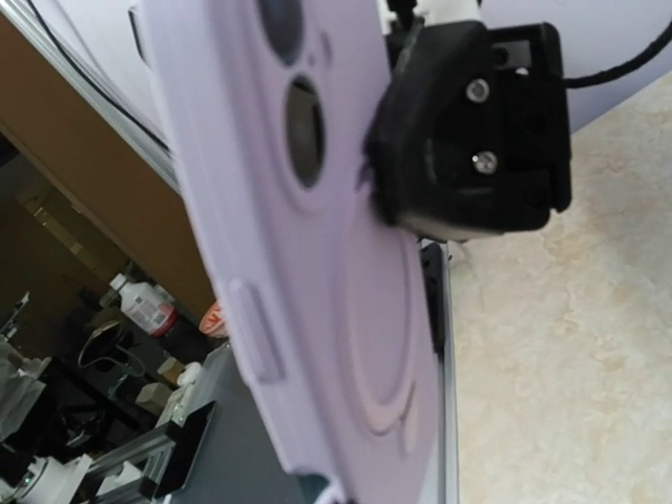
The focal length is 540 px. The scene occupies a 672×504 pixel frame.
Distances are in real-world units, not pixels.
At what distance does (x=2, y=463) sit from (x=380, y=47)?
3.443 ft

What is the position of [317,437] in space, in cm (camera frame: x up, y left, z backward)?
(-2.9, 0.2, -8.2)

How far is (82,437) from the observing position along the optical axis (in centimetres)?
313.5

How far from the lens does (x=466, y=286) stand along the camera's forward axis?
0.59 m

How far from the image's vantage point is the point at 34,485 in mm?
859

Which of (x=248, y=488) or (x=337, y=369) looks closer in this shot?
(x=337, y=369)

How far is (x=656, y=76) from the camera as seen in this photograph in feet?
2.01

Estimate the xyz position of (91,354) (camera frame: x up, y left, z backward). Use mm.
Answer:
(-641, 1502, -3170)

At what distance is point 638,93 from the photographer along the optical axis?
0.61 m

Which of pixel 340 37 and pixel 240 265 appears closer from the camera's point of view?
pixel 240 265

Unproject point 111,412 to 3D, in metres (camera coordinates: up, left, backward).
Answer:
(-1.029, 1.411, -3.232)

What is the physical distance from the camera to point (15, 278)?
3.55m

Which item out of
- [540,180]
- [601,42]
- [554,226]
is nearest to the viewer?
[540,180]

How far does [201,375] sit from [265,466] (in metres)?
0.40

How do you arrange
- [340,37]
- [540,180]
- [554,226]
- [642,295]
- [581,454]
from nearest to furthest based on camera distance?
[340,37]
[540,180]
[581,454]
[642,295]
[554,226]

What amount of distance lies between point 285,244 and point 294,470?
0.04m

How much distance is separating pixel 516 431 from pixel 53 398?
3.44 metres

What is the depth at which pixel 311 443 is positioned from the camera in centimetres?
8.3

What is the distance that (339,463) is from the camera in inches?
3.35

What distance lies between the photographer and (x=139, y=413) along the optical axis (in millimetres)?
3313

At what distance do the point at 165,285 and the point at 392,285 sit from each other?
170.9cm

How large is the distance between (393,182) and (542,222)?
8.6 cm

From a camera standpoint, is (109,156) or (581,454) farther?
(109,156)
